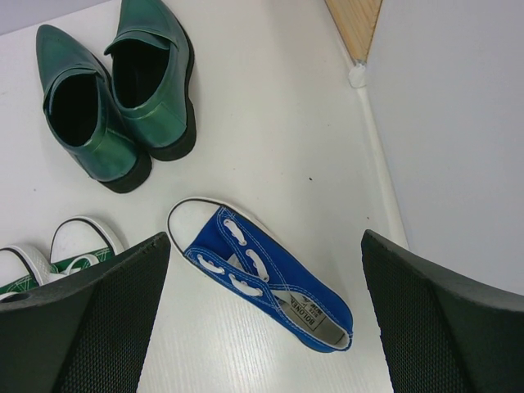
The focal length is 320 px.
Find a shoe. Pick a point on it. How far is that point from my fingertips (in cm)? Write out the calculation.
Where the fingertips would meet: at (263, 238), depth ≈ 14.9 cm
Shoe: at (224, 241), depth ≈ 36.7 cm
Ahead = object depth - fingertip depth = 36.7 - 14.9 = 21.8 cm
Right of the fingertips ≈ -4.6 cm
Down from the fingertips ≈ 3.2 cm
Distance = √(ahead² + right² + down²) = √(21.8² + (-4.6)² + 3.2²) = 22.5 cm
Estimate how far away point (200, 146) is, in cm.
45.1
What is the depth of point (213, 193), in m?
0.43
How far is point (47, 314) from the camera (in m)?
0.07
